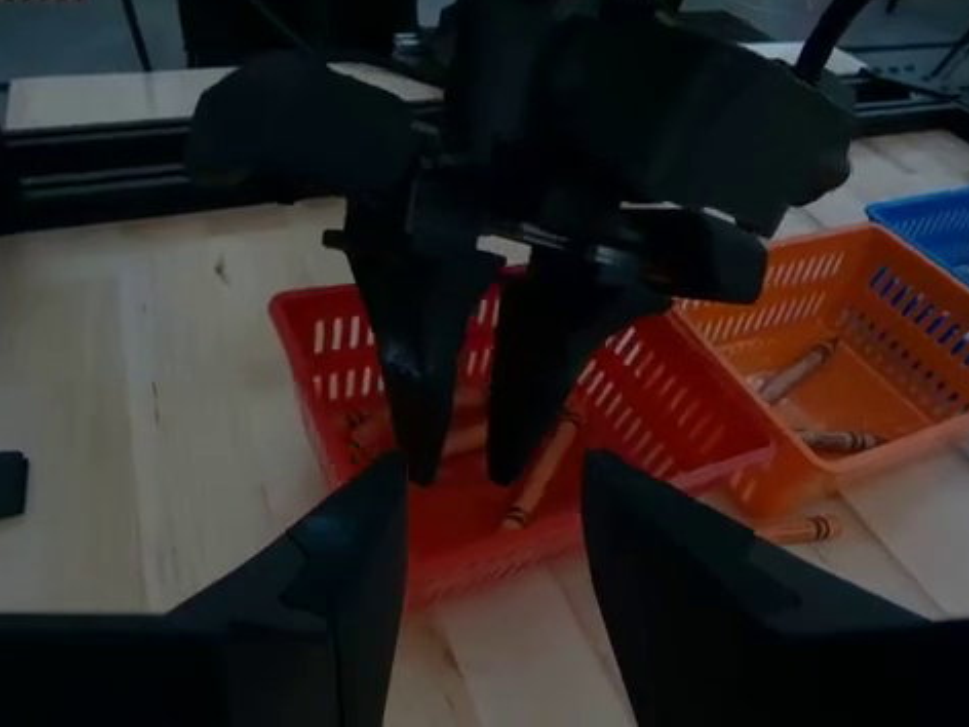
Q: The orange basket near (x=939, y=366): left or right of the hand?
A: right
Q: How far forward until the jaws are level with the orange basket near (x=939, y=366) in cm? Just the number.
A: 20
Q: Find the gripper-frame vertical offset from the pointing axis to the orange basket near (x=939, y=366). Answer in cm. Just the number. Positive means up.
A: -6
